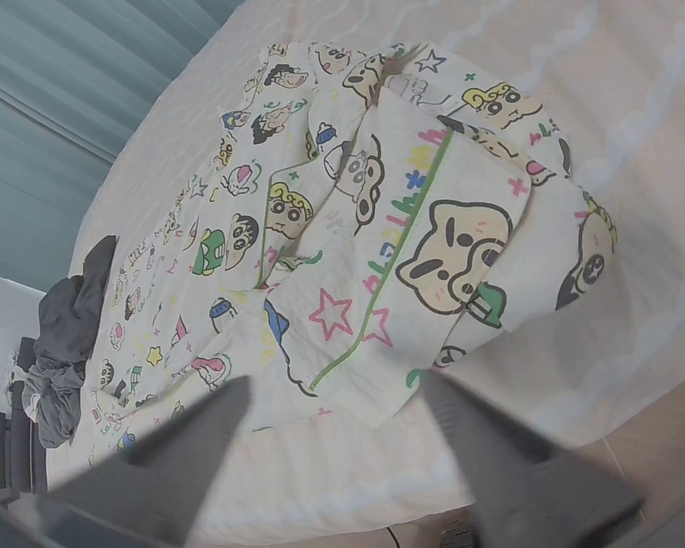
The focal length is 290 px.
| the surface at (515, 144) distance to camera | 135 mm. |
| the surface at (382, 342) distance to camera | 140 mm. |
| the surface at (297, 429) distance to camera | 172 mm. |
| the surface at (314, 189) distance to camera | 214 mm. |
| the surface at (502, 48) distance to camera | 156 mm. |
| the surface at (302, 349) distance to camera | 164 mm. |
